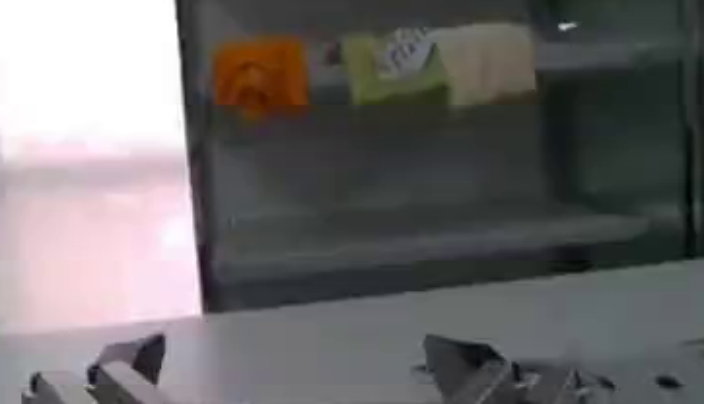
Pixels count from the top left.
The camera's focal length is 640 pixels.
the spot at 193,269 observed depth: 5.9 ft
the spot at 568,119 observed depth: 5.5 ft
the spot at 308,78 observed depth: 4.1 ft
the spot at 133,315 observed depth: 5.8 ft
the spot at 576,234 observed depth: 4.5 ft
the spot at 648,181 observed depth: 4.7 ft
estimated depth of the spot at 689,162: 4.4 ft
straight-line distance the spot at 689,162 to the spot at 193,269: 4.0 ft
